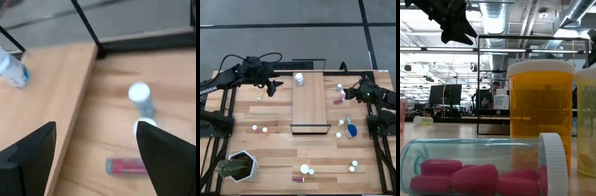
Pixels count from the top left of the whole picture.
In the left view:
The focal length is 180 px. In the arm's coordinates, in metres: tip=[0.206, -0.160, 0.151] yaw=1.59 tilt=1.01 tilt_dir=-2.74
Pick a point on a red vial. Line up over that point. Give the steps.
Red vial: pixel (128, 166)
Going straight down, the gripper lands at: (155, 169)
Offset right in the picture ≈ -0.030 m
Offset up in the picture ≈ 0.003 m
Picture right, in the arm's axes = (cos(yaw), sin(yaw)) = (cos(1.59), sin(1.59)) = (-0.019, 1.000)
Picture up, in the arm's axes = (-sin(yaw), cos(yaw)) = (-1.000, -0.019)
Move = offset right * picture right + offset up * picture up = -0.030 * (-0.019, 1.000) + 0.003 * (-1.000, -0.019) = (-0.002, -0.030) m
New position = tip + move = (0.206, -0.160) + (-0.002, -0.030) = (0.204, -0.190) m
Distance to move = sqrt((-0.002)^2 + (-0.030)^2) = 0.030 m
Lined up before the move (within 0.02 m)? 0.030 >= 0.02, so no
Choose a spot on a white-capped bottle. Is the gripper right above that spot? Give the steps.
White-capped bottle: pixel (141, 98)
Going straight down, the gripper lands at: (155, 169)
Offset right in the picture ≈ 0.010 m, after correcting for the viewing angle (in raw pixels, the point is left of the landing spot)
Offset up in the picture ≈ 0.072 m
Picture right, in the arm's axes = (cos(yaw), sin(yaw)) = (cos(1.59), sin(1.59)) = (-0.019, 1.000)
Picture up, in the arm's axes = (-sin(yaw), cos(yaw)) = (-1.000, -0.019)
Move = offset right * picture right + offset up * picture up = 0.010 * (-0.019, 1.000) + 0.072 * (-1.000, -0.019) = (-0.072, 0.009) m
New position = tip + move = (0.206, -0.160) + (-0.072, 0.009) = (0.134, -0.151) m
Distance to move = sqrt((-0.072)^2 + 0.009^2) = 0.073 m
Lined up (within 0.02 m)? 0.073 >= 0.02, so no
